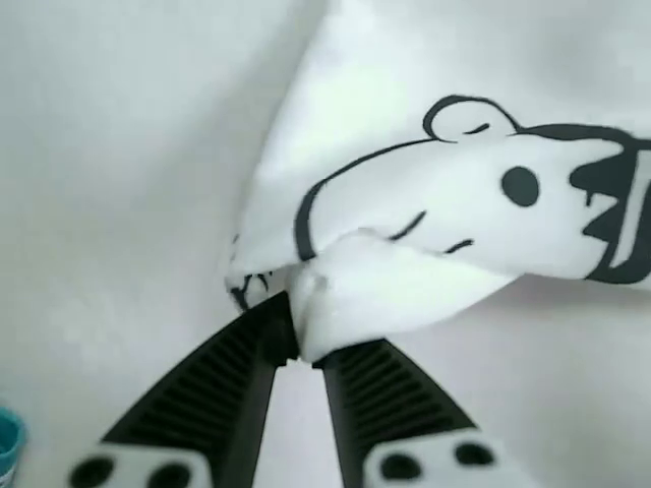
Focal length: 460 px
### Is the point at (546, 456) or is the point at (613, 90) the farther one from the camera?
point at (546, 456)

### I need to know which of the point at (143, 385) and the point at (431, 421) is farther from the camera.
point at (143, 385)

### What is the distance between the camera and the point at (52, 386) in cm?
20.6

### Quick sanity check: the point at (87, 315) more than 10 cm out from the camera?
Yep

